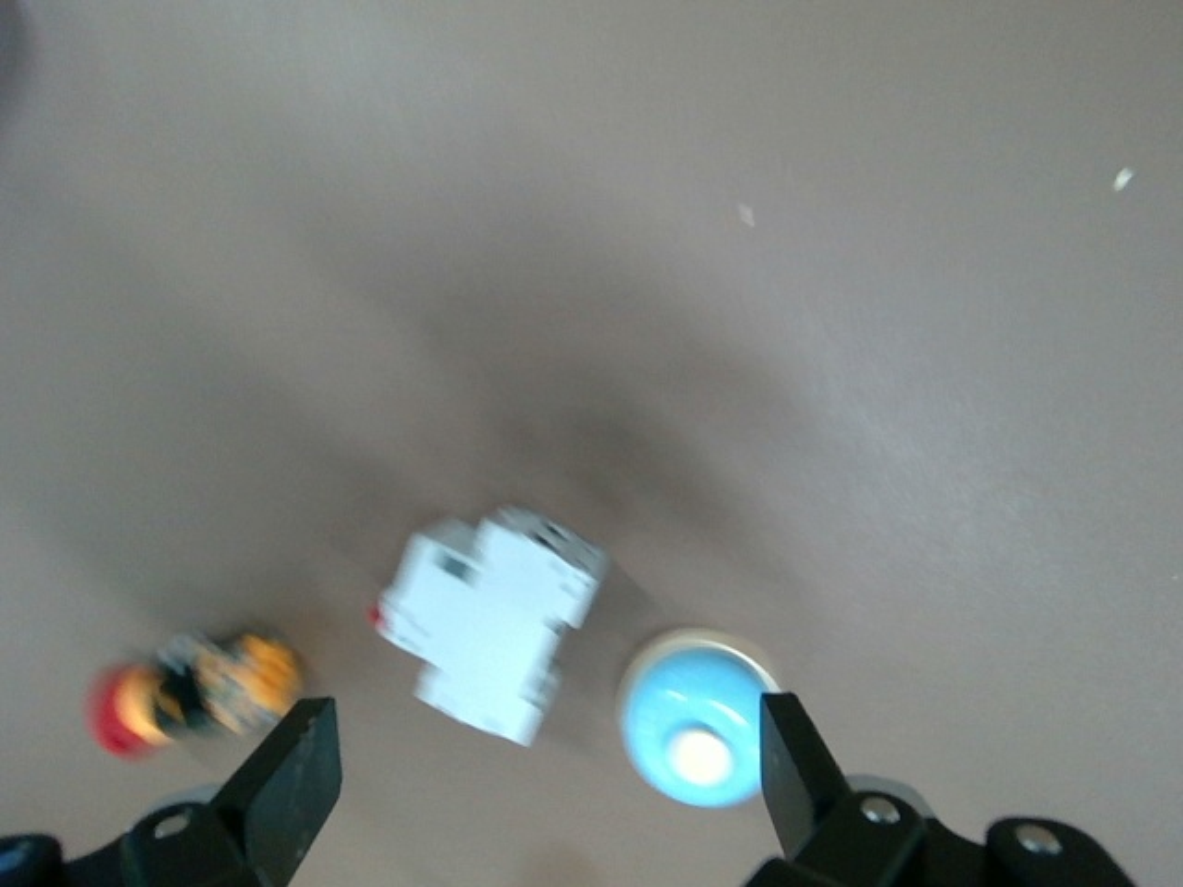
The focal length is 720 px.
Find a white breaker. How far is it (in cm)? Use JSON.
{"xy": [483, 601], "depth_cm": 26.4}
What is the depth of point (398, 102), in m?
0.286
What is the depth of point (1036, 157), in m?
0.248
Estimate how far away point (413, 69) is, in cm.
28.4
